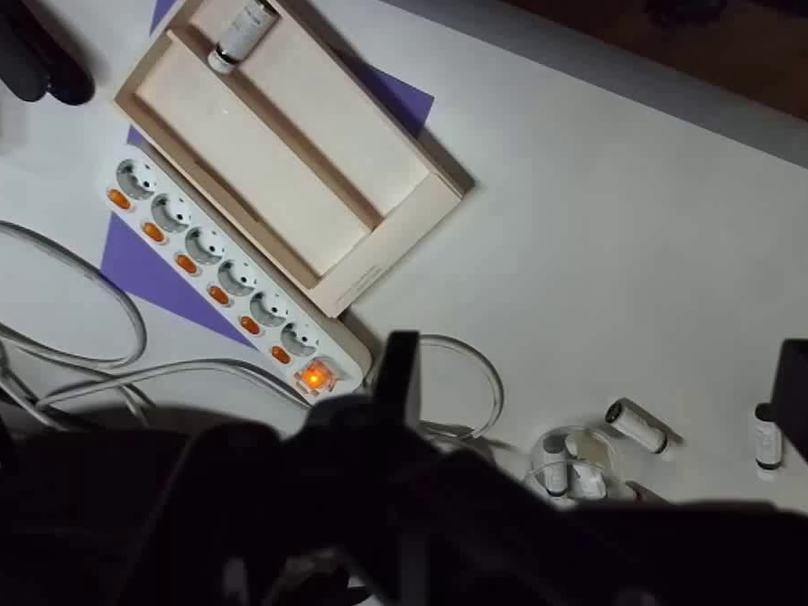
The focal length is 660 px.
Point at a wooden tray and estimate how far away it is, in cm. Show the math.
Pixel: (275, 133)
Opposite edges: (171, 12), (397, 258)
Size in the image = √((397 - 171)² + (258 - 12)²) = 334 px
Real size ≈ 28.7 cm
Distance from the camera = focal length × real size / size in the image = 660 × 28.7 / 334 = 56.7 cm
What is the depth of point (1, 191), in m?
0.681
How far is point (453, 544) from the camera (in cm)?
8.8
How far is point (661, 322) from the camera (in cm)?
63.6
